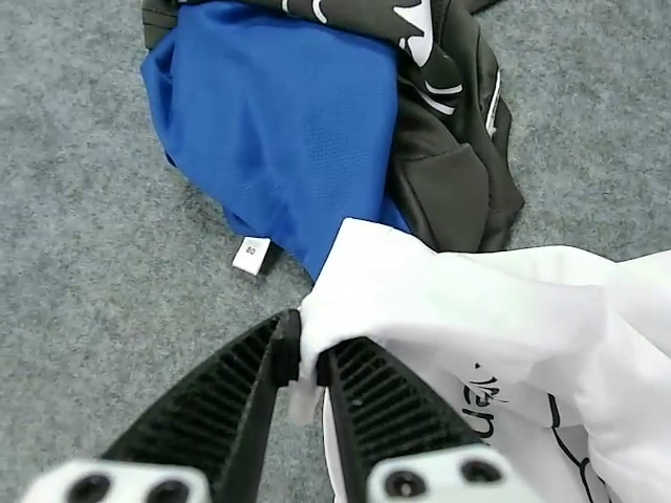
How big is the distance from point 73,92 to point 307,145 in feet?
0.537

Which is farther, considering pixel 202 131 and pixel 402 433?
pixel 202 131

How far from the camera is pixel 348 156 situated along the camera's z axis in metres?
0.179

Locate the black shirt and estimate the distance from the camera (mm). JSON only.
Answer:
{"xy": [450, 158], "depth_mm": 194}

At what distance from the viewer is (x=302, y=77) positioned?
0.601ft

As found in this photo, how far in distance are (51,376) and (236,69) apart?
0.552 ft

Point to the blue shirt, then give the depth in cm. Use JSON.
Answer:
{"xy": [284, 116], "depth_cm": 18.3}

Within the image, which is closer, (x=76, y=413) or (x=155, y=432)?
(x=155, y=432)

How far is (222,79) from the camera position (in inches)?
7.54

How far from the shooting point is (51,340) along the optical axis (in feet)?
0.766

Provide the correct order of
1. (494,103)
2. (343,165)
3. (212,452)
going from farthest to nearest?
(494,103) > (343,165) > (212,452)

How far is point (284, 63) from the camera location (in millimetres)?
185

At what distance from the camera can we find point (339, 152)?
179 millimetres

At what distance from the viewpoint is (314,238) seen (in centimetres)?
18.4

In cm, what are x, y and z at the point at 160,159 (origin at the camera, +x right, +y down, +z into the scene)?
(-8.3, -4.5, 24.6)

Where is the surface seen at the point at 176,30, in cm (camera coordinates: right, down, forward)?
(-6.3, -9.3, 20.6)

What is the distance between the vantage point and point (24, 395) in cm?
22.9

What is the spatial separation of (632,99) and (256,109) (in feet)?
0.594
